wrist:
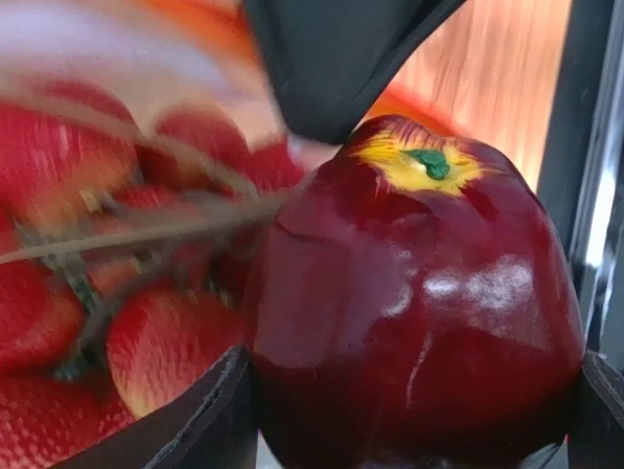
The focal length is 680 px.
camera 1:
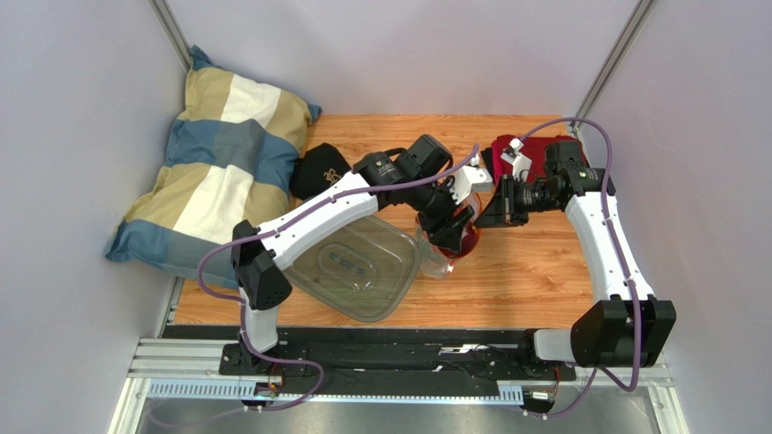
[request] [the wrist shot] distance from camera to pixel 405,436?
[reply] ~4.4 inches
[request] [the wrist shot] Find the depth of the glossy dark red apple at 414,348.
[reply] ~4.3 inches
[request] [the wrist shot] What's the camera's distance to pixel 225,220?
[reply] ~7.5 inches
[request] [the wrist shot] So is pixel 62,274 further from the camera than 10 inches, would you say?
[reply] no
